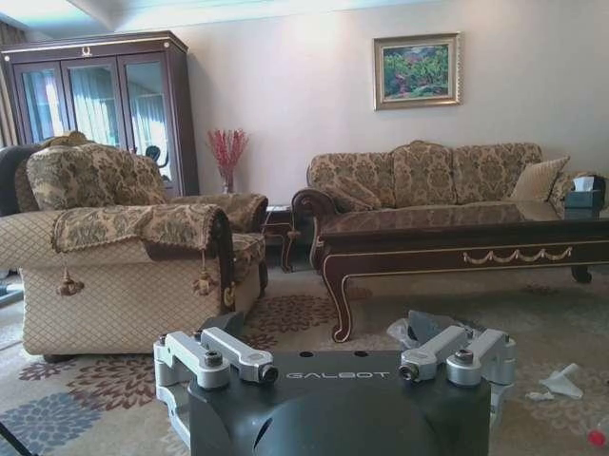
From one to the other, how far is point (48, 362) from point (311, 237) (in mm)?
2133

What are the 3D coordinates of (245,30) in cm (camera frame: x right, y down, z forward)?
(-57.1, -193.4, 354.3)

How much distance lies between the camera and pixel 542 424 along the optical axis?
1.076 m

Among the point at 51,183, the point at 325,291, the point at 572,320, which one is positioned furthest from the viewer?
the point at 325,291

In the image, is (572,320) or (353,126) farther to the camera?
(353,126)

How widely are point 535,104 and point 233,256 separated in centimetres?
330.4

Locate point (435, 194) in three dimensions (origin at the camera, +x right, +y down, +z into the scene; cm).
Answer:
(114.2, -35.0, 330.9)

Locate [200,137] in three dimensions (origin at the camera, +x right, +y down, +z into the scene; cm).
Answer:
(-104.9, -96.0, 371.6)

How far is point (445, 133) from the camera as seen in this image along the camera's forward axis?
3.557 meters

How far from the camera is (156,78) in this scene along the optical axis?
3.274 m

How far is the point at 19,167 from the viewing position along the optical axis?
152.4 centimetres

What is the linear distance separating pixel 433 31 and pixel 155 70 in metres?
2.537

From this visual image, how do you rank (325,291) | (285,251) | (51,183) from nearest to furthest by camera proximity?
(51,183) < (325,291) < (285,251)

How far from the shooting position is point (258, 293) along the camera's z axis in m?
2.266

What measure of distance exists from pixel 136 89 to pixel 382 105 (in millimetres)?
2245

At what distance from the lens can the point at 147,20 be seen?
359.0 cm

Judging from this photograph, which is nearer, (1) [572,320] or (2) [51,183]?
(2) [51,183]

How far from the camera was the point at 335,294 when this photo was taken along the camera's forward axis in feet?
5.498

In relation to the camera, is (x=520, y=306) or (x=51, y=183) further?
(x=520, y=306)

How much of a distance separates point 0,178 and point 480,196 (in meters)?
3.262

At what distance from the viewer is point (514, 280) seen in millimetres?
2422

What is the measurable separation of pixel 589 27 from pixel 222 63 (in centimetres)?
336.7

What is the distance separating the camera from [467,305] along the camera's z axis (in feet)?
6.700
